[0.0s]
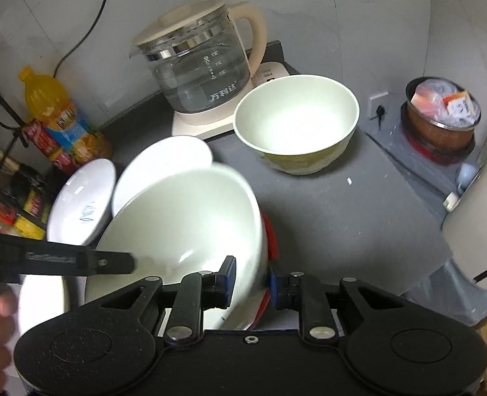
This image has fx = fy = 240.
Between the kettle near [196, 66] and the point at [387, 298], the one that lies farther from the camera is the kettle near [196, 66].
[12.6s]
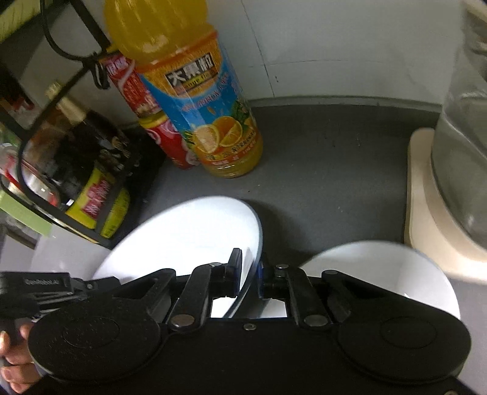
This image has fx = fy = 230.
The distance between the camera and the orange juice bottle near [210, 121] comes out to twenty centimetres.
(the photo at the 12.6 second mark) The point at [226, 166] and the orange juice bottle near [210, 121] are seven centimetres apart.
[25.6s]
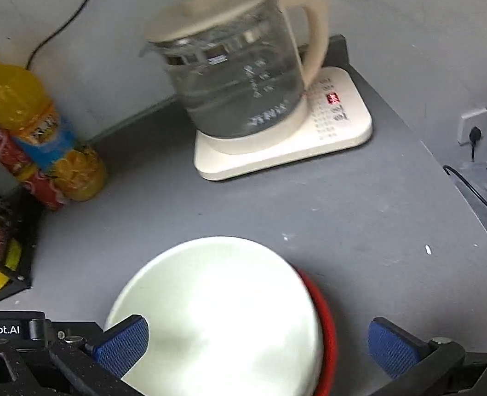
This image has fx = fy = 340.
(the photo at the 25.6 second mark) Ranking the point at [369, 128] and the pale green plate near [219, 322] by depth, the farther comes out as the point at [369, 128].
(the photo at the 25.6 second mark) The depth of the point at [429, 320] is twenty-five centimetres.
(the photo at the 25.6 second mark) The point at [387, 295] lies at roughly twenty-eight centimetres from the camera.
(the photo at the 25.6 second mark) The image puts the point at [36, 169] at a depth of forty-eight centimetres.
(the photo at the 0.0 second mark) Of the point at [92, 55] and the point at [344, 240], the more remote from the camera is the point at [92, 55].
